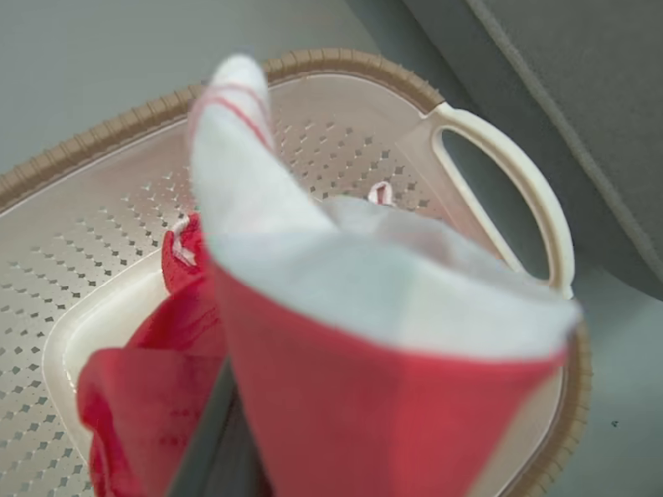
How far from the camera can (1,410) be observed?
0.176 metres

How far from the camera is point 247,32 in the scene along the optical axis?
0.370 metres

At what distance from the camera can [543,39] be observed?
0.866 feet

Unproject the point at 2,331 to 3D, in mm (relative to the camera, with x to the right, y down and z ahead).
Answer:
(-159, 41, 179)

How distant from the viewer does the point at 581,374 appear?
0.218m

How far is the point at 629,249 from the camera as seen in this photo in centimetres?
30.3

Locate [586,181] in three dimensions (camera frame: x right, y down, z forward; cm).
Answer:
(17.3, -4.5, 30.0)

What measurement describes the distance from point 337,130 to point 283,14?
0.220 m

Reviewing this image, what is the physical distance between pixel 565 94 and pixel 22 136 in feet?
1.292

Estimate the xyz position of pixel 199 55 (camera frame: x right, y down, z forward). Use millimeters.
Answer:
(-116, -172, 353)

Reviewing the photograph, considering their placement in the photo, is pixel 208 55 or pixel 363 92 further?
pixel 208 55

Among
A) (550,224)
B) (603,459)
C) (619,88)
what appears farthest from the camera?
(603,459)

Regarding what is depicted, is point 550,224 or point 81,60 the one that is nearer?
point 550,224

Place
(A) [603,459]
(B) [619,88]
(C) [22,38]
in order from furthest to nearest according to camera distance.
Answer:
(A) [603,459]
(C) [22,38]
(B) [619,88]

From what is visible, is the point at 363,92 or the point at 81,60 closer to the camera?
the point at 363,92

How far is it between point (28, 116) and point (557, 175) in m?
0.413

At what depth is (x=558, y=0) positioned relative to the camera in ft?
0.800

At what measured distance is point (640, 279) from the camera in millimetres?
311

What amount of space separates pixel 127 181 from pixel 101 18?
0.833 ft

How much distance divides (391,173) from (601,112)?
12.9 cm

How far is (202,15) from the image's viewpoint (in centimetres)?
36.1

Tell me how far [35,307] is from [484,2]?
0.331 m

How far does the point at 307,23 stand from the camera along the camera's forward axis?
38.9 cm
